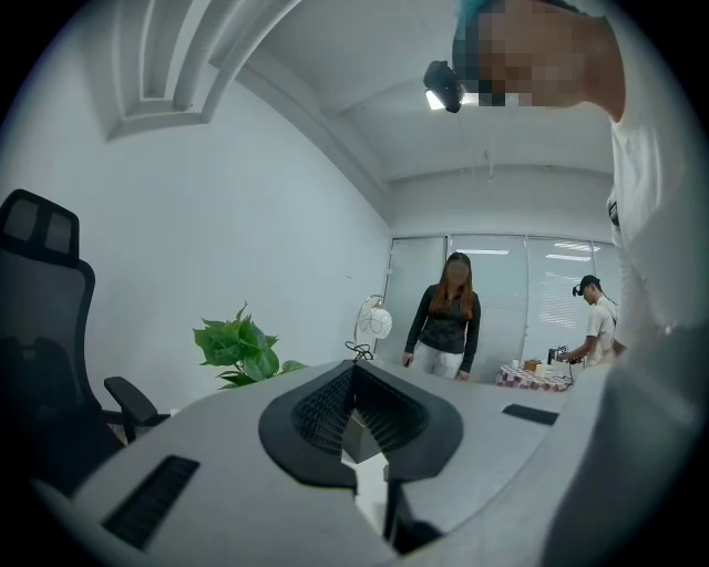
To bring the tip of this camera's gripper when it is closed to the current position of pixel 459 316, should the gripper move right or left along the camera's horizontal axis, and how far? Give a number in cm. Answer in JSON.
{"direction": "right", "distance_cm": 79.3}

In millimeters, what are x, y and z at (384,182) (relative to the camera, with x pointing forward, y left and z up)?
(2764, -555, 1816)

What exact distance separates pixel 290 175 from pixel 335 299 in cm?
125.9

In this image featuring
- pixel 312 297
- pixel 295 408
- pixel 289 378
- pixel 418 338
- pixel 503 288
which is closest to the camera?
pixel 295 408

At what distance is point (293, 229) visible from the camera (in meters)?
1.30

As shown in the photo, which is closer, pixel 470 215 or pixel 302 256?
pixel 302 256

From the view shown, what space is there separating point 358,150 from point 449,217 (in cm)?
170.4

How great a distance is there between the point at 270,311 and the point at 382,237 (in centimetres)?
200.0

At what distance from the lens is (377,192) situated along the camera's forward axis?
265.8cm

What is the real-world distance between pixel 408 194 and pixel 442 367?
278.9 cm

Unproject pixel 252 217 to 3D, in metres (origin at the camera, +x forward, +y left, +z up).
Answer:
(1.012, 0.710, 0.443)

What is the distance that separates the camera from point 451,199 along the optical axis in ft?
7.55

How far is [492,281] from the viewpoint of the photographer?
1.81 metres

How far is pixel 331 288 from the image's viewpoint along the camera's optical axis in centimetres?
171.5

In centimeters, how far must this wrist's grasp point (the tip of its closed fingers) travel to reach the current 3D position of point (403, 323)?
246.6

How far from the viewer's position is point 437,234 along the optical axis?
92.79 inches

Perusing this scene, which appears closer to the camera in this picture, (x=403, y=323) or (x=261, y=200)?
(x=261, y=200)

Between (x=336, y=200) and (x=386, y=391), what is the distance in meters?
1.87

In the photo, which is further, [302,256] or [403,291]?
[403,291]

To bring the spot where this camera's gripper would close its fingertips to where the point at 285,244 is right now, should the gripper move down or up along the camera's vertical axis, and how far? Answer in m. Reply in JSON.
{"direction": "up", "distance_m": 0.348}

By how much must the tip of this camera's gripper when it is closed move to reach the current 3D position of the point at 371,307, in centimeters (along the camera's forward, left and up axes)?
(54.5, -6.0, -5.0)

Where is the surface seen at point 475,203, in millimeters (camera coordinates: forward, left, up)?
(2072, -1839, 1189)

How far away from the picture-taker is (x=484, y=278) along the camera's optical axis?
73.89 inches

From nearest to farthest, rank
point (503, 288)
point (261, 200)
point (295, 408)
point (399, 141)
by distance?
point (295, 408), point (261, 200), point (503, 288), point (399, 141)

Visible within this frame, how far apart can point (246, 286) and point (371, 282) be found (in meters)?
1.67

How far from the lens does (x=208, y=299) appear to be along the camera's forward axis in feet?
2.70

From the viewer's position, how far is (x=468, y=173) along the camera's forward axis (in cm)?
218.3
